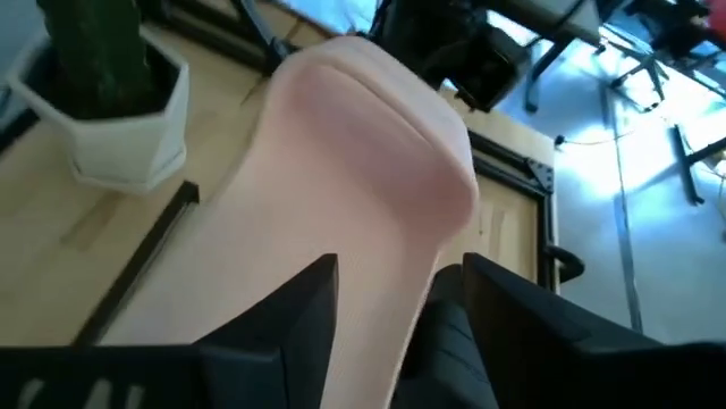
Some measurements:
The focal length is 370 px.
How far off is the surface at (x=24, y=238) from whoever took this picture? -> 0.38 meters.
How far off is the surface at (x=589, y=253) from whoever took this picture? -> 1.99 meters.
How far off is the surface at (x=581, y=225) from whoever took this picture? -> 2.07 meters.
How far off is the surface at (x=665, y=320) from whoever took this picture? -> 1.95 meters.
How far off is the surface at (x=447, y=302) from whoever took this picture? -> 0.29 meters.
